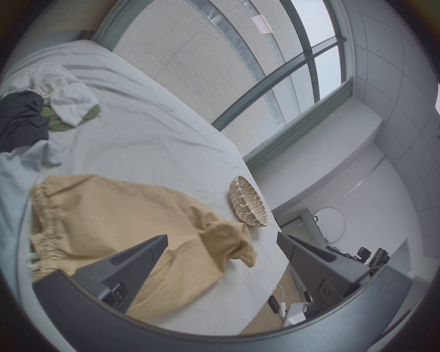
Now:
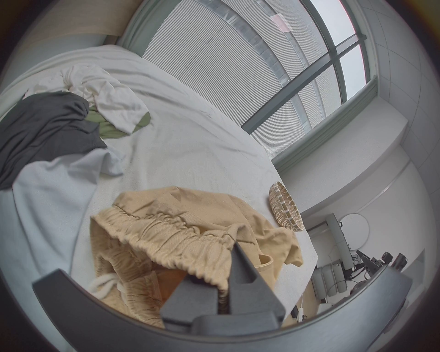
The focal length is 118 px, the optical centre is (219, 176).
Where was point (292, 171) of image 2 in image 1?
[266, 168]
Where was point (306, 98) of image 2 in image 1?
[280, 95]
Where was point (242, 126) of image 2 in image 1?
[213, 122]
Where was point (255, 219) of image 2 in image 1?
[194, 211]
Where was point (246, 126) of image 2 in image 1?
[218, 122]
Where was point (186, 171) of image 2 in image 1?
[125, 162]
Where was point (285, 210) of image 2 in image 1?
[244, 204]
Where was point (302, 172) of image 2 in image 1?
[275, 169]
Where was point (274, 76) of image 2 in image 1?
[250, 73]
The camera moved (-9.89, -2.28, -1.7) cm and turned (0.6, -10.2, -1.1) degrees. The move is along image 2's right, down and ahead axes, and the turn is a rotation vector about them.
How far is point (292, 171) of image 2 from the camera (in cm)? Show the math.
Same point in image 1: (266, 168)
Lens distortion: too large to triangulate
Depth by eye ≈ 179.8 cm
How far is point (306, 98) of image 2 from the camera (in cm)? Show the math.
Same point in image 1: (280, 95)
Lens distortion: too large to triangulate
Depth by eye ≈ 108.4 cm
